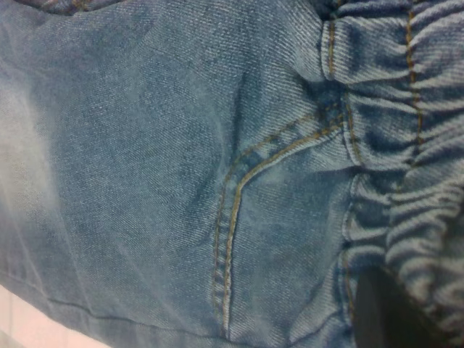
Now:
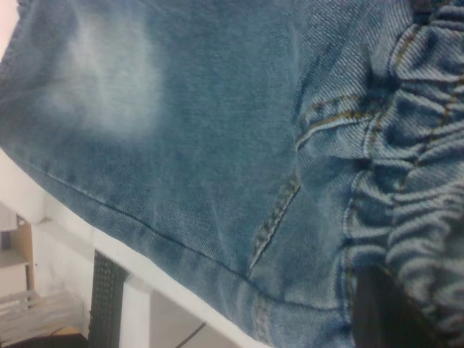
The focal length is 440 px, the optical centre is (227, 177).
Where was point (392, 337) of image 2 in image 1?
on the gripper
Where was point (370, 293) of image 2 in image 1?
on the gripper
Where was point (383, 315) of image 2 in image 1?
on the gripper
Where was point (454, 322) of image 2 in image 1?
on the gripper
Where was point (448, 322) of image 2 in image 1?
on the gripper
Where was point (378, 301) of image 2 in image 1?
on the gripper
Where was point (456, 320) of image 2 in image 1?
on the gripper
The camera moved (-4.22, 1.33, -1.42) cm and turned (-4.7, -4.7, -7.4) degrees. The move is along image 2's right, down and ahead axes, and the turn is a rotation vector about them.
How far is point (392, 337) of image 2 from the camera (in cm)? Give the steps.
In image 1: it moves with the camera, so can't triangulate
Depth by eye ~ 8.4 cm
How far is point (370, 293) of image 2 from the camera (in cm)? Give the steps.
In image 1: it moves with the camera, so can't triangulate
Depth by eye ~ 10.3 cm
